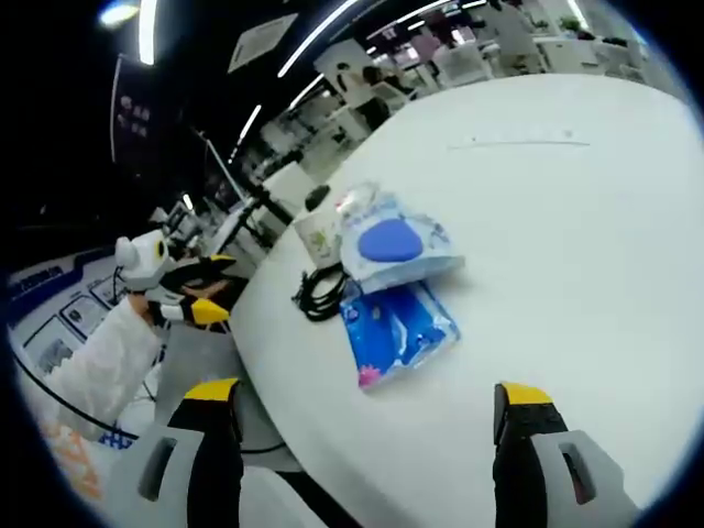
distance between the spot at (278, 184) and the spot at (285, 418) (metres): 1.9
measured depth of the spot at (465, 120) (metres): 0.4
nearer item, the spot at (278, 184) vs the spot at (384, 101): spot at (278, 184)
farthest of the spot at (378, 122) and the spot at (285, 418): spot at (378, 122)
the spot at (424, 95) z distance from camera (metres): 2.2
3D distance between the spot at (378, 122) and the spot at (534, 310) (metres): 3.4
